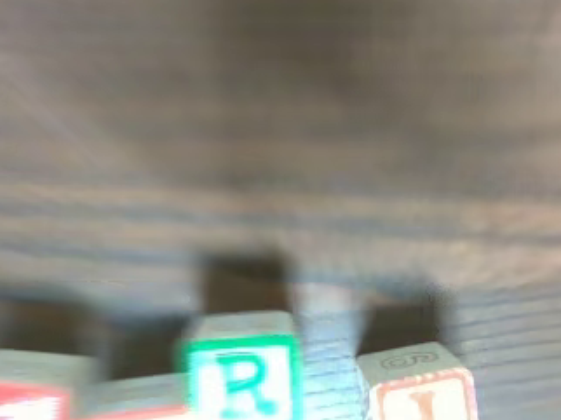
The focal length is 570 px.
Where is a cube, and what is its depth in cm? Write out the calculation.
Position in the image: (415, 380)
Opposite edges: (368, 419), (475, 402)
Size in pixels = √((475 - 368)² + (419 - 402)²) = 108 px
Actual size ≈ 3.0 cm
Distance from the camera = focal length · actual size / size in pixels = 570 · 3.0 / 108 = 15.8 cm
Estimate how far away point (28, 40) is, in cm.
15.2
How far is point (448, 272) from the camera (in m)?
0.180
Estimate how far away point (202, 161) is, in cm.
16.4
